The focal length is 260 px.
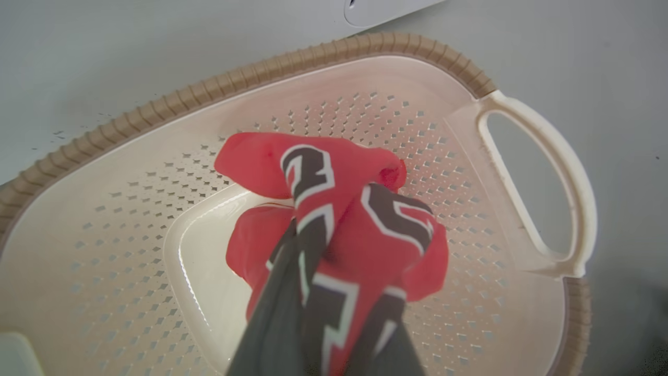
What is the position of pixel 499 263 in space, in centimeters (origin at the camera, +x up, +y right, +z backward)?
(-6.8, 13.7, -20.7)

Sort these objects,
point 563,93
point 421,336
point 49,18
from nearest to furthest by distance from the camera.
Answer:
point 49,18
point 421,336
point 563,93

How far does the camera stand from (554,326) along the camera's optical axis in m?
0.156

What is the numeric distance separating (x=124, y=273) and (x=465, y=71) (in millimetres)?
275

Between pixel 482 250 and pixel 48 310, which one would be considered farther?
pixel 482 250

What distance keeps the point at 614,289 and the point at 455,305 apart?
0.275 m

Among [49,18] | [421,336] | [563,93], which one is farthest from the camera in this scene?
[563,93]

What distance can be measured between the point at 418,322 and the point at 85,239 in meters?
0.262

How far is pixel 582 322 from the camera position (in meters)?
0.145

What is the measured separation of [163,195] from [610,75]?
55.1cm

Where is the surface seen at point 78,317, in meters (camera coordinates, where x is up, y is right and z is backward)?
(-0.081, -0.150, -0.145)

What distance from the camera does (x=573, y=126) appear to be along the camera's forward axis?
1.053 ft

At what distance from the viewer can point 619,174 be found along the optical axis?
1.059 feet

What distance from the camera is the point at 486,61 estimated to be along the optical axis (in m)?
0.316

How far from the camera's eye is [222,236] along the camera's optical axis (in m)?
0.270

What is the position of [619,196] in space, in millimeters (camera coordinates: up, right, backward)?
(-20, 380, -322)

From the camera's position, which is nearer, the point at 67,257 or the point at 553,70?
the point at 67,257

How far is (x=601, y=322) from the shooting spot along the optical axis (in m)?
0.312

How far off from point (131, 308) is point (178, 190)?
0.092 meters

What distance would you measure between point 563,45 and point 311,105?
0.374 metres

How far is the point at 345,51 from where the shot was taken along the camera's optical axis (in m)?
0.147

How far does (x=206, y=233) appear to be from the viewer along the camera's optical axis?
26.5 centimetres
